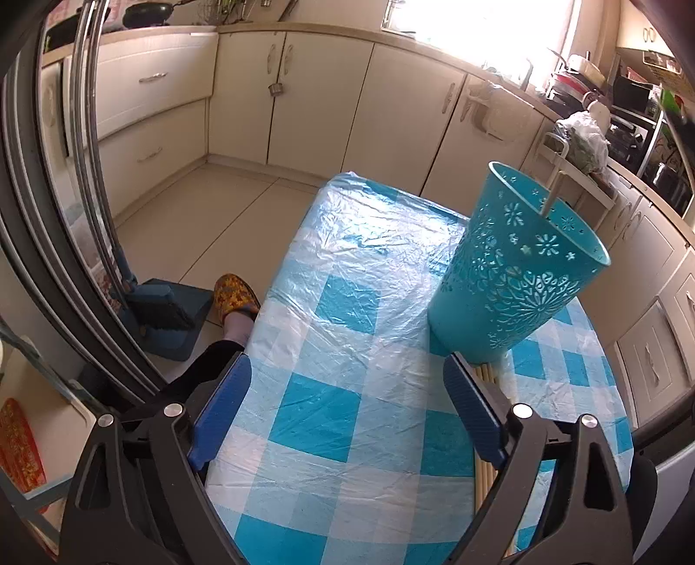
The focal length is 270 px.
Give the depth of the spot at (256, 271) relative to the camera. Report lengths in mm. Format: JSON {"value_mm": 819}
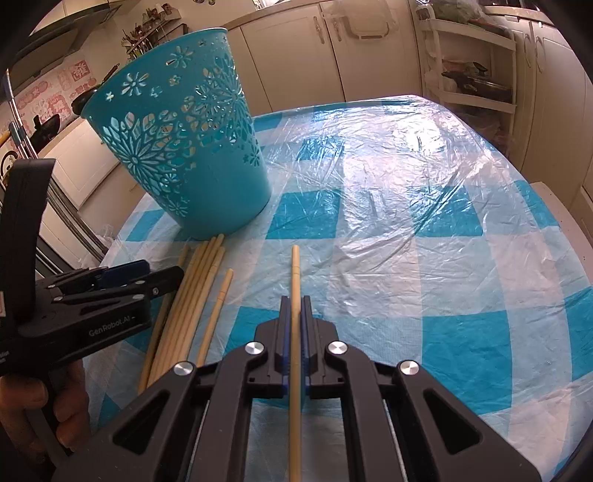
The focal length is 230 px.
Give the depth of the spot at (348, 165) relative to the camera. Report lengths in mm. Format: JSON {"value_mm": 208}
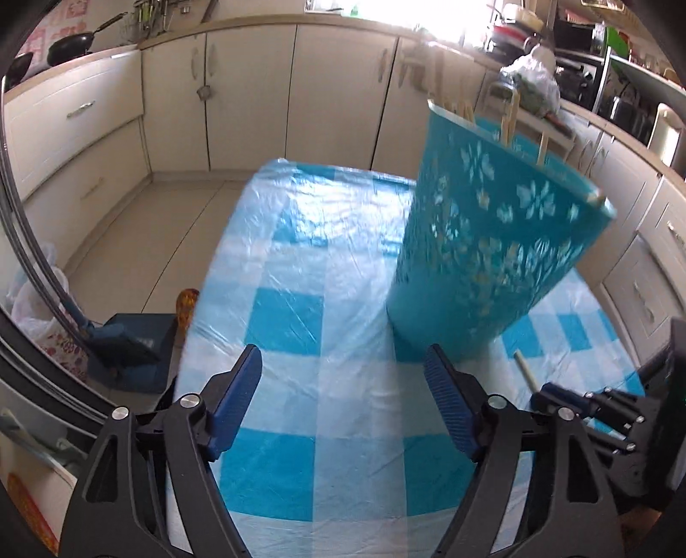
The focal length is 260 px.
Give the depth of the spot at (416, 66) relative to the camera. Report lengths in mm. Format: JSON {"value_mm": 674}
